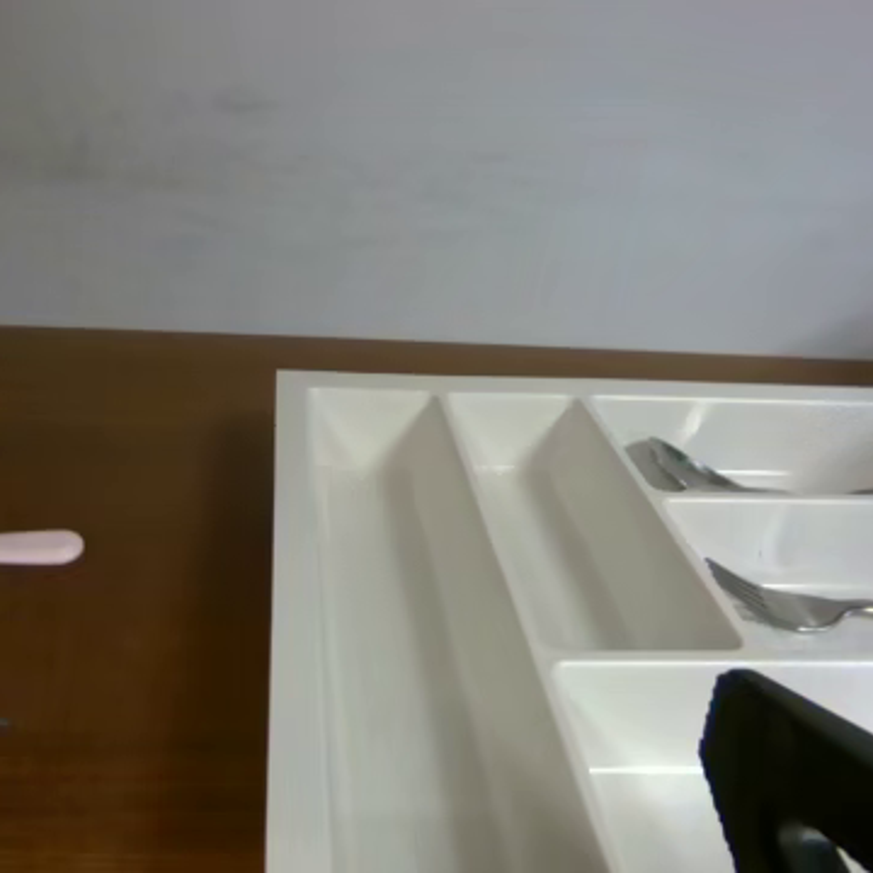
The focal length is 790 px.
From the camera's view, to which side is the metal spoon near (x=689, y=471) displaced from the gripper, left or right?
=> Right
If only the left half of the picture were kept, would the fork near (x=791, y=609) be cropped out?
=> Yes
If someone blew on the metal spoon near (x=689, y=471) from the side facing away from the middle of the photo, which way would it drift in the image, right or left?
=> Left
